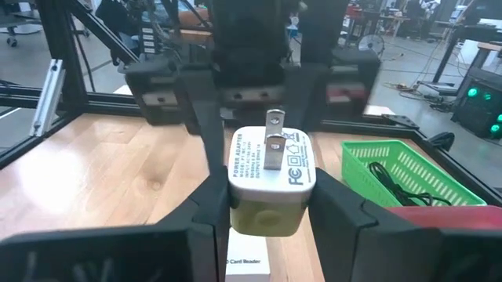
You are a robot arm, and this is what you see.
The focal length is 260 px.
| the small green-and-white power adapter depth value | 8.8 centimeters |
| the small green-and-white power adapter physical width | 3.1 centimeters |
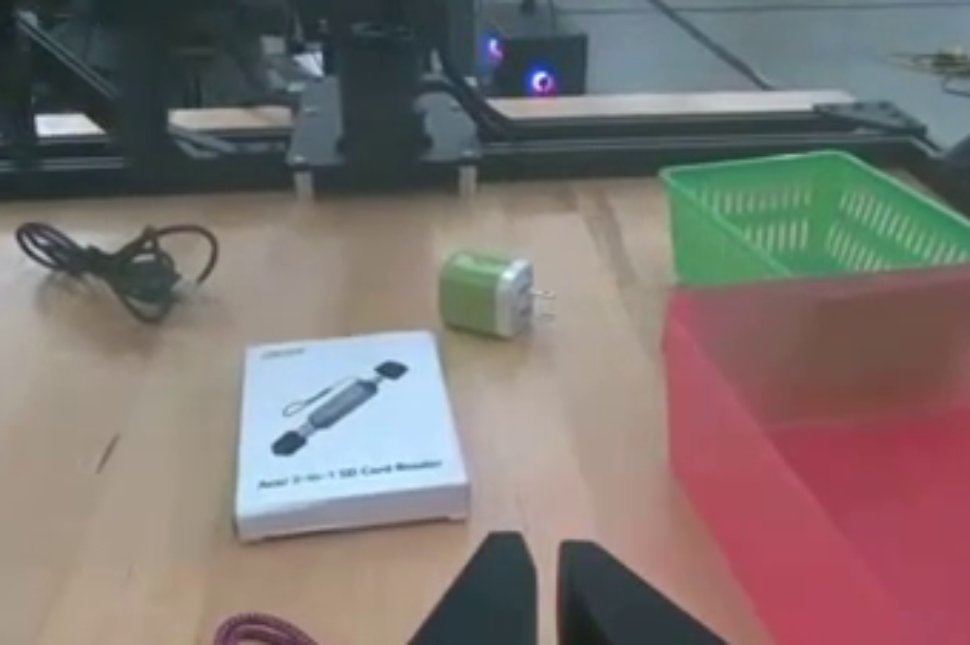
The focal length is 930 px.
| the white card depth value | 36.3 centimeters |
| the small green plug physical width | 4.4 centimeters |
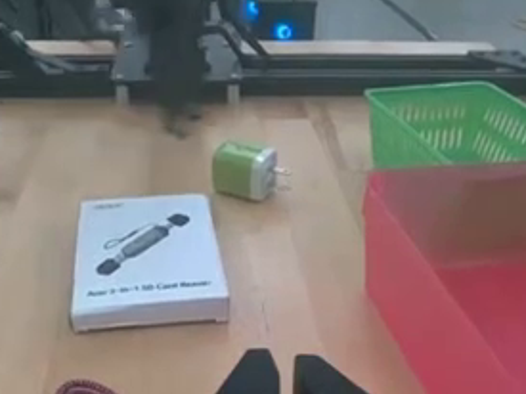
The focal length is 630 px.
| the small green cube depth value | 43.8 centimeters |
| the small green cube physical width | 4.7 centimeters |
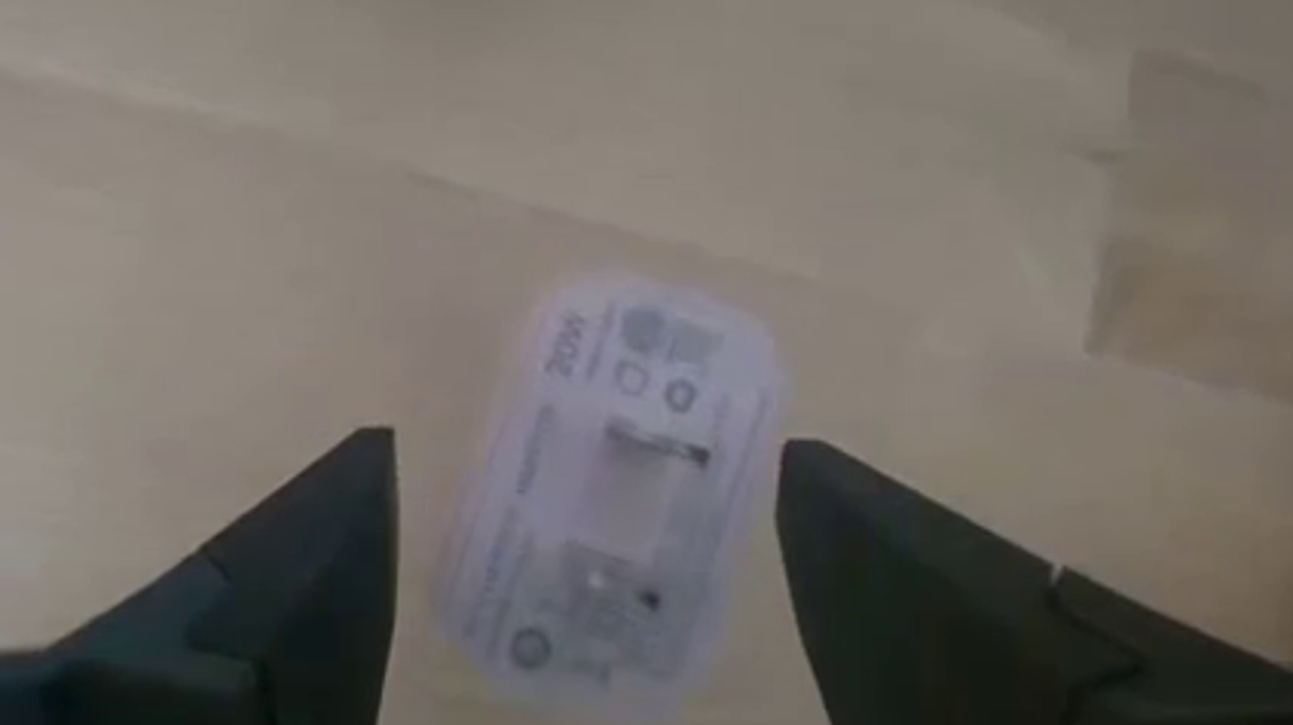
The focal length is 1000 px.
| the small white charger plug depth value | 13.4 centimeters |
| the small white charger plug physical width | 3.5 centimeters |
